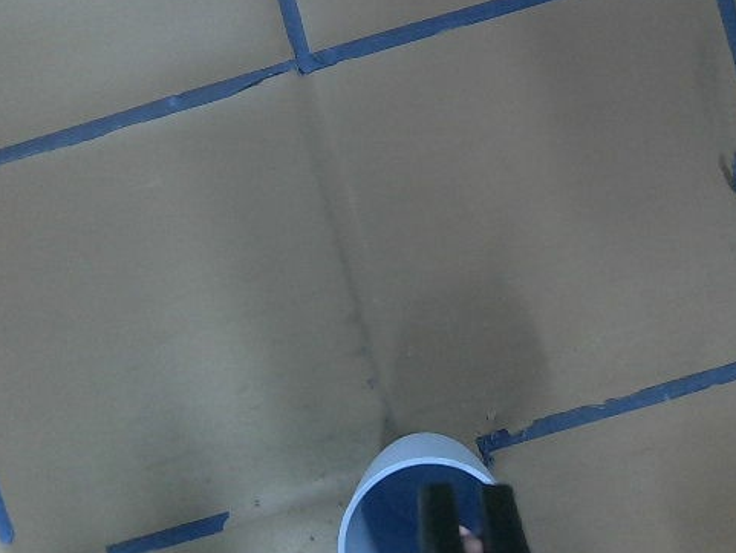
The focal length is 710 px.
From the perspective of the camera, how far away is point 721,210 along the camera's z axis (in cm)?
39.0

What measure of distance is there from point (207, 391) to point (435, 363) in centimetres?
13.3

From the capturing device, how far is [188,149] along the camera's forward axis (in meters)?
0.415

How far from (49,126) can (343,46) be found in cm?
17.6

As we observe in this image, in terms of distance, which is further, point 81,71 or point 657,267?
point 81,71

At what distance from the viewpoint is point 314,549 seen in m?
0.413

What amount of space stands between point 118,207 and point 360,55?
164 mm

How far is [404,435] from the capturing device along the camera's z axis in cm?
40.7

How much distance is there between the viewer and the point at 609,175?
1.295ft

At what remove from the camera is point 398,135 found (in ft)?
1.327

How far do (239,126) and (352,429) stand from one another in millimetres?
186

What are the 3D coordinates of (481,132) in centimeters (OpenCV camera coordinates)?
(6.5, -8.2, 40.0)

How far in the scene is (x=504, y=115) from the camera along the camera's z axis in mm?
399

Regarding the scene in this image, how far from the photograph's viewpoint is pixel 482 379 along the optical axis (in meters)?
0.403

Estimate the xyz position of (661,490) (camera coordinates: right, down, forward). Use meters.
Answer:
(0.168, 0.123, 0.395)

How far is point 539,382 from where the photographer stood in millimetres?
400

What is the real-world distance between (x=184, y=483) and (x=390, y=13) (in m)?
0.296

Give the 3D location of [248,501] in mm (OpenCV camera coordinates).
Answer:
(-69, 130, 416)

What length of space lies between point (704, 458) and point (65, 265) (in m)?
0.384
